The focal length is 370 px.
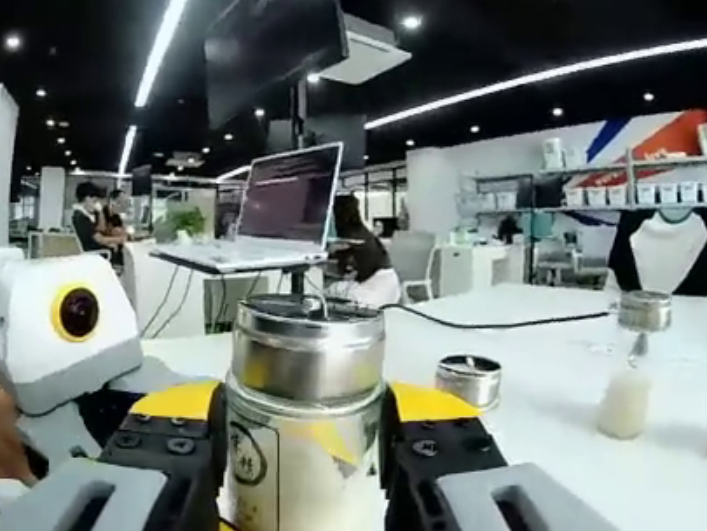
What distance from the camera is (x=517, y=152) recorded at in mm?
5068

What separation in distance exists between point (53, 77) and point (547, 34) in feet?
19.38

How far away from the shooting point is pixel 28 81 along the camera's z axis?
2.96 meters

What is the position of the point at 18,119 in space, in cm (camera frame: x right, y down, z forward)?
(-501.7, -205.9, 349.1)

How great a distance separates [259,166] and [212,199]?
17.184ft

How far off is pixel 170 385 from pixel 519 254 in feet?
14.25

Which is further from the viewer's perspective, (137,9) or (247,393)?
(137,9)

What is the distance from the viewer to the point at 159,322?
5.766ft

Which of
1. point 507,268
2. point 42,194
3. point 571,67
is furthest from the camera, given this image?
point 42,194

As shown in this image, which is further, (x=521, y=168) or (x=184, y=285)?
(x=521, y=168)

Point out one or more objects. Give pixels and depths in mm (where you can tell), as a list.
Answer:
- seasoning bottle (304,448): 89 mm
- white counter (657,500)

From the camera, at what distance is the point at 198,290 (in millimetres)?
1811

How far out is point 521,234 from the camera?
16.298 feet

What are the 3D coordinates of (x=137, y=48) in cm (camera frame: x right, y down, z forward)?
(-227.7, -229.7, 292.9)

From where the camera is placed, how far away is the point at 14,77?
275.2 centimetres

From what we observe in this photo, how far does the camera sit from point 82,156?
5.11 metres

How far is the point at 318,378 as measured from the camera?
0.09 meters

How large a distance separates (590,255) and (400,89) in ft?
10.49
